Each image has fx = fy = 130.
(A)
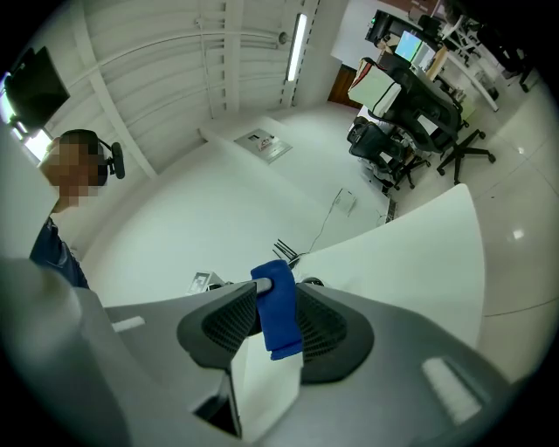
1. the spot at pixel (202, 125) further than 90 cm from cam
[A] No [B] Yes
[B] Yes
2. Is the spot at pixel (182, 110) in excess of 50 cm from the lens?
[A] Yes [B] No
[A] Yes
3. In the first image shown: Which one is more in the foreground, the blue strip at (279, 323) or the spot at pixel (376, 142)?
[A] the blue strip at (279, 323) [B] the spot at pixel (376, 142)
[A] the blue strip at (279, 323)
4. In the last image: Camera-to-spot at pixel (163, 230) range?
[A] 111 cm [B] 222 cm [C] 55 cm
[A] 111 cm
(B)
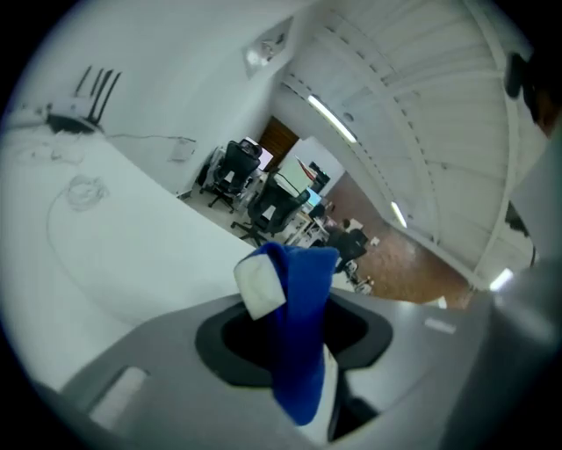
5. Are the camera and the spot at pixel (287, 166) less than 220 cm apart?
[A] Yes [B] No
[A] Yes
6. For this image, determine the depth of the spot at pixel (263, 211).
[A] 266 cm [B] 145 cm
[B] 145 cm
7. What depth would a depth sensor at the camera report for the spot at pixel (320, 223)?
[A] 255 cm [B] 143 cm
[A] 255 cm
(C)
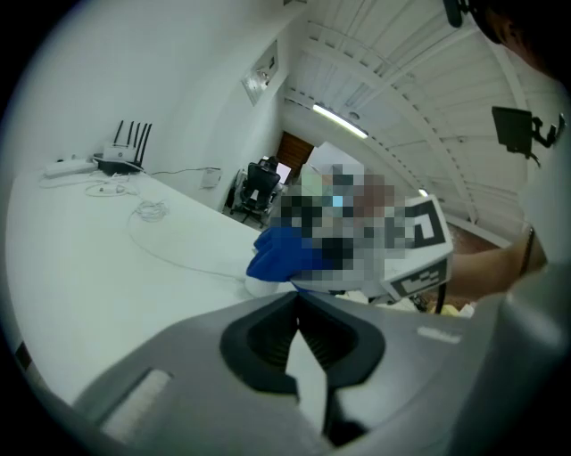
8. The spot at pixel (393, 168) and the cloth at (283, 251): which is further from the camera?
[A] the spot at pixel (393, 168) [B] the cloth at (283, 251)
[A] the spot at pixel (393, 168)
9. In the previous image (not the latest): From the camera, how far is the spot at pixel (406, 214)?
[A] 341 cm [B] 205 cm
[A] 341 cm
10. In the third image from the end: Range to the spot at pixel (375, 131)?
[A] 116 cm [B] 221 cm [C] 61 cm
[A] 116 cm
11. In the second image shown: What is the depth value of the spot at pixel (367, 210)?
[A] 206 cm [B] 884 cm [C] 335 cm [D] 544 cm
[D] 544 cm
